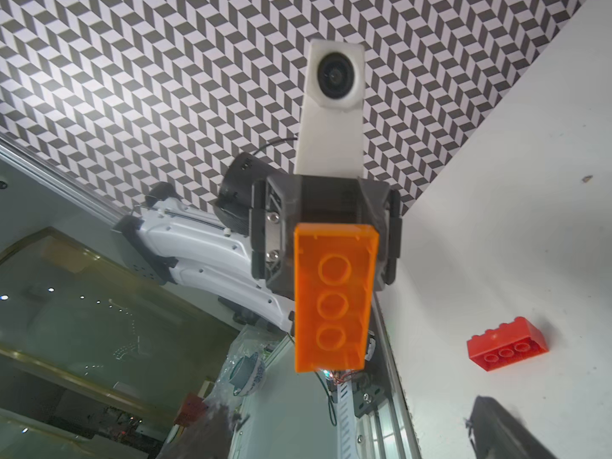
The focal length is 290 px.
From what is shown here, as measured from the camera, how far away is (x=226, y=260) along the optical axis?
1.276 ft

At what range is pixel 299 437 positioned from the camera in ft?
1.527

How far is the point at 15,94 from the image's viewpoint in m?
0.596

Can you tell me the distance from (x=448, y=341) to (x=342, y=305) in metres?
0.269

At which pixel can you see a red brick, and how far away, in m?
(507,350), 0.241 m

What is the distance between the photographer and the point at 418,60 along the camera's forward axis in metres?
0.561

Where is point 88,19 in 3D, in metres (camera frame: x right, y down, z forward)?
(-0.365, -0.331, 0.546)

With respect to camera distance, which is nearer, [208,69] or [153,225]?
[153,225]

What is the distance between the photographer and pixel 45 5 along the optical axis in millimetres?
540

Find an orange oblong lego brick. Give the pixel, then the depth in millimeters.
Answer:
(331, 299), 115 millimeters

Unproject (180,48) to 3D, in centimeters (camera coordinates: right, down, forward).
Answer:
(-22.2, -30.4, 56.0)

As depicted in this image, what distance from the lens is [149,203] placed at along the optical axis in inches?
17.72

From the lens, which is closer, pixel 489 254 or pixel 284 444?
pixel 489 254

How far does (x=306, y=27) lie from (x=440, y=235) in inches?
16.78

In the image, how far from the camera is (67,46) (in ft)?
1.845

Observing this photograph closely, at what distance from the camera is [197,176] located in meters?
0.656

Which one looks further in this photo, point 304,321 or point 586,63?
point 586,63

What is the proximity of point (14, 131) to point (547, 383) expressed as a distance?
2.995 feet

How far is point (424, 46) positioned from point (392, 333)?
1.660ft
